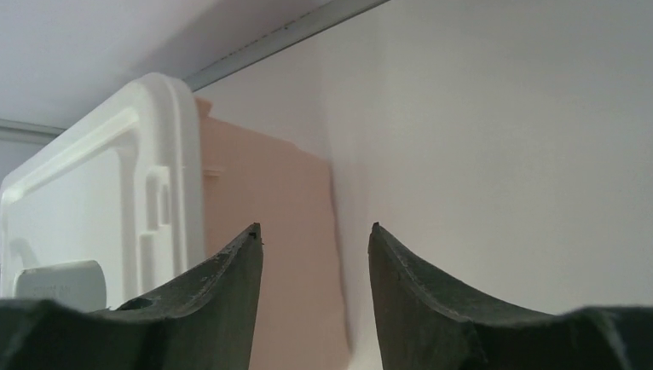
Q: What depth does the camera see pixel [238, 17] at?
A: About 33.7 cm
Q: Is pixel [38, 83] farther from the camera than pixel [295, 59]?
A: Yep
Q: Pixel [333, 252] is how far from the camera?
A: About 27.5 cm
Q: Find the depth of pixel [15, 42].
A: About 35.7 cm
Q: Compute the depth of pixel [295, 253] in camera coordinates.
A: About 23.6 cm
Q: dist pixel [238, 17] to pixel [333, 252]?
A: About 23.1 cm
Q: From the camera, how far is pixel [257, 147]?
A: About 22.4 cm
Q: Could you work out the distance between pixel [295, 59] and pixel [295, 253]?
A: About 17.9 cm
